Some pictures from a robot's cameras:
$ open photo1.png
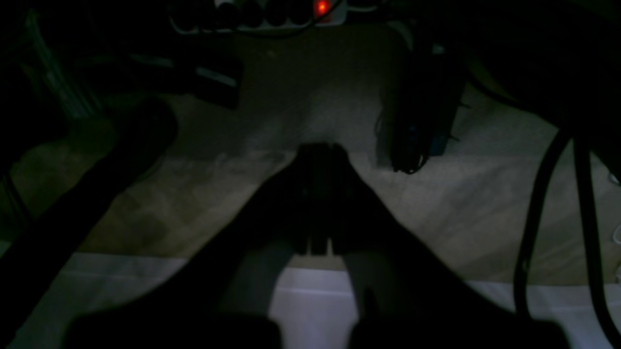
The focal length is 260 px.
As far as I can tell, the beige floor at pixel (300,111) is 66.6 cm from the camera.
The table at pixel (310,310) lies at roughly 95.1 cm from the camera.
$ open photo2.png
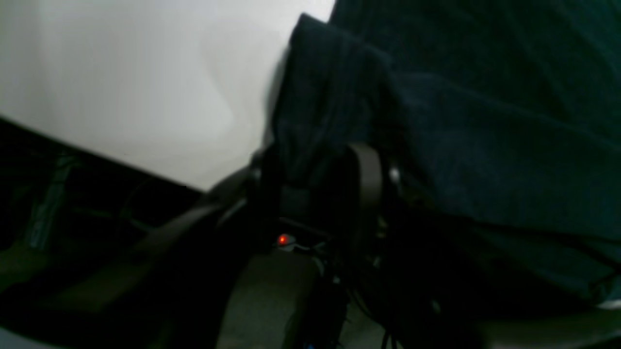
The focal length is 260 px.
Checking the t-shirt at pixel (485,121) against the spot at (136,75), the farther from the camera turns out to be the t-shirt at pixel (485,121).
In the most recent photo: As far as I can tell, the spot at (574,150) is 15.2 cm from the camera.
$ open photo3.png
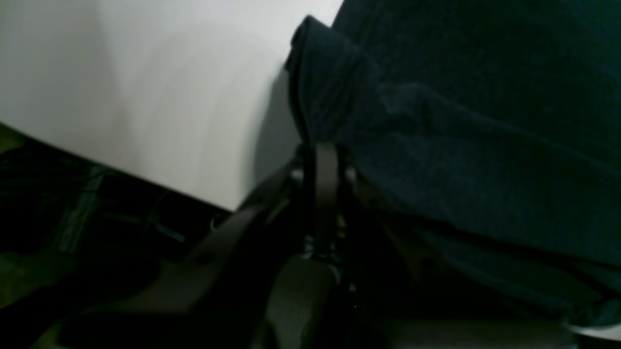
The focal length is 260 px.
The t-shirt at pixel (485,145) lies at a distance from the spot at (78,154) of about 20.5 cm.
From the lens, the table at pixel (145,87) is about 12.3 cm away.
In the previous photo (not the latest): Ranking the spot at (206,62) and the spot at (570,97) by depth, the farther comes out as the spot at (570,97).
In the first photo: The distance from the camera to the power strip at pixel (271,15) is 44.1 cm.
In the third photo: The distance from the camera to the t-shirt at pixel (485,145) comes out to 14.7 cm.
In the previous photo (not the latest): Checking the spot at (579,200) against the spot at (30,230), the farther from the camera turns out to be the spot at (30,230).
